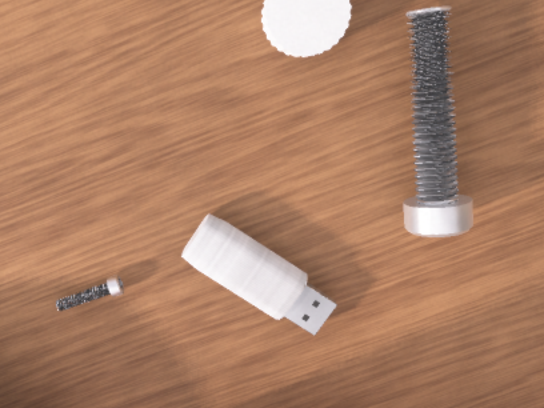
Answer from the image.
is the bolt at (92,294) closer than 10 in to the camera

Yes

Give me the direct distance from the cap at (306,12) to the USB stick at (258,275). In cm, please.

The distance is about 7.4 cm.

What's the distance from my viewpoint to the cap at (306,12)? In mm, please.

Roughly 166 mm.

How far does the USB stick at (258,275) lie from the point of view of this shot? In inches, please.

7.2 in, roughly.

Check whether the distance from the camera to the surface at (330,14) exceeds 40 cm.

No

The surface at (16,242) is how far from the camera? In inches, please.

That's 7.3 in.

